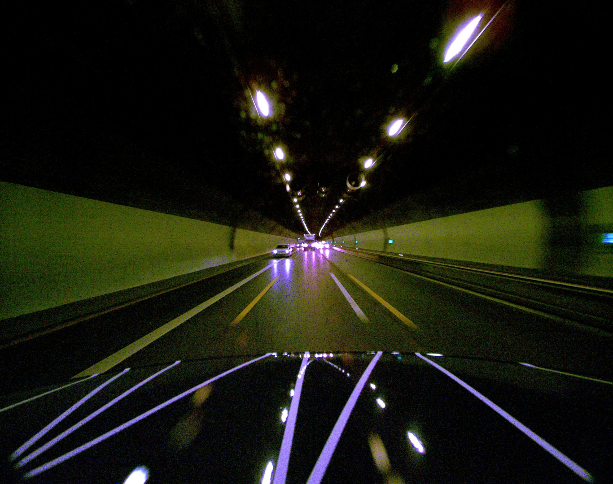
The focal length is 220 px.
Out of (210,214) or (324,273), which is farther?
(210,214)

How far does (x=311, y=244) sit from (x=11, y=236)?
124 ft

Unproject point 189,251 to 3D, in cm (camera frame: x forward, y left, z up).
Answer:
(1212, 664, -40)

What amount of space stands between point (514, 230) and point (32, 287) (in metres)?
17.7

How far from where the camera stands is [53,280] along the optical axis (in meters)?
5.65

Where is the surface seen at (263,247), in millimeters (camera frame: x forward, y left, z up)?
(30470, 6297, -434)

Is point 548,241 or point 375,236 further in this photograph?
point 375,236

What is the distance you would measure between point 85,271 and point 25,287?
1.41 metres

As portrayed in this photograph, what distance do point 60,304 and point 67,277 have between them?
0.76m

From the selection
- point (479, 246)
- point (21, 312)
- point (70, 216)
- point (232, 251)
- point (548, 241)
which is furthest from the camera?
point (232, 251)

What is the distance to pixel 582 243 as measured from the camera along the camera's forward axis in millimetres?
7917

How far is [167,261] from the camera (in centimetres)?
1019

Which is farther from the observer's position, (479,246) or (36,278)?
(479,246)

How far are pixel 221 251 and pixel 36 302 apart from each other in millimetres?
11167

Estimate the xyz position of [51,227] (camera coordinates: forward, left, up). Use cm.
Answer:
(562, 669, 45)

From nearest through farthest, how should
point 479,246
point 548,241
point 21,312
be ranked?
point 21,312 → point 548,241 → point 479,246

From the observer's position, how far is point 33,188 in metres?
5.08

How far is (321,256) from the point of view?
2064 cm

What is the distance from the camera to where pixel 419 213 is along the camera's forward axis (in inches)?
749

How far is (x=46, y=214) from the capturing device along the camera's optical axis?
18.0 ft

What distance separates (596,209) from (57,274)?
16948 mm

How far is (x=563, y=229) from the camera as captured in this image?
28.0ft

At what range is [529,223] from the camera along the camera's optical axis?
985 cm
